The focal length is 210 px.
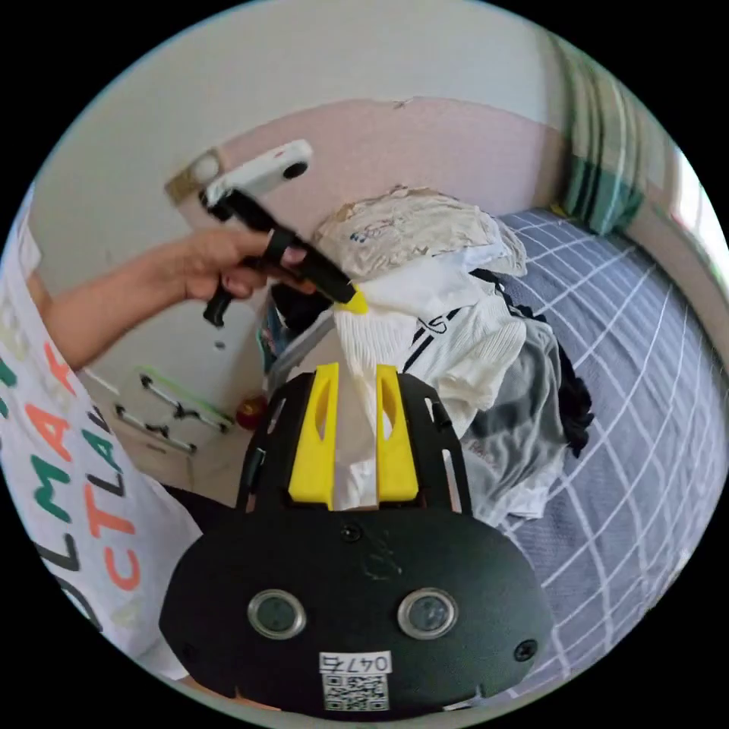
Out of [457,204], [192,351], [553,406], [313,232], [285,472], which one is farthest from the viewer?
[192,351]

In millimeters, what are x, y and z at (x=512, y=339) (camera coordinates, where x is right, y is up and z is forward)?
(227, 44, 283)

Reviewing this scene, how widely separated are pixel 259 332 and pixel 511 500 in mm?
893

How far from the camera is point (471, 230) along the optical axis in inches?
18.96

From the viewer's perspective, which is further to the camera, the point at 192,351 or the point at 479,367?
the point at 192,351

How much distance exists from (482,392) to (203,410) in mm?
1393

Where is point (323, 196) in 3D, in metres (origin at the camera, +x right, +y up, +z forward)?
(-0.145, 0.576, 0.566)

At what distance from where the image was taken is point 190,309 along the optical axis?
65.9 centimetres

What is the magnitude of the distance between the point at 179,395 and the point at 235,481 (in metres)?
0.600

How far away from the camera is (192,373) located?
0.871m

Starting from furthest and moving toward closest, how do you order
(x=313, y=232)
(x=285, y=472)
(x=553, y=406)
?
(x=313, y=232), (x=553, y=406), (x=285, y=472)

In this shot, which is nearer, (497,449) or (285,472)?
(285,472)

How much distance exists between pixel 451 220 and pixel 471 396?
514 mm

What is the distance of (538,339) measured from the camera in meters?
0.300

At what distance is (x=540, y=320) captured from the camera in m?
0.432

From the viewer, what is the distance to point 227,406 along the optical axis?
3.750 ft

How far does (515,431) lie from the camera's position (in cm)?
28.1

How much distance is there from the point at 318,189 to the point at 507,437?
83.8 centimetres

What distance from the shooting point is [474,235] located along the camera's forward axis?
0.483 metres

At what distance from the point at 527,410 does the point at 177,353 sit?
4.102 feet

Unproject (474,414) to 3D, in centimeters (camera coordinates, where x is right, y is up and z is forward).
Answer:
(15.9, -6.8, 28.4)

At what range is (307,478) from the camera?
6.3cm

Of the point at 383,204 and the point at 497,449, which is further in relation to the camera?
the point at 383,204
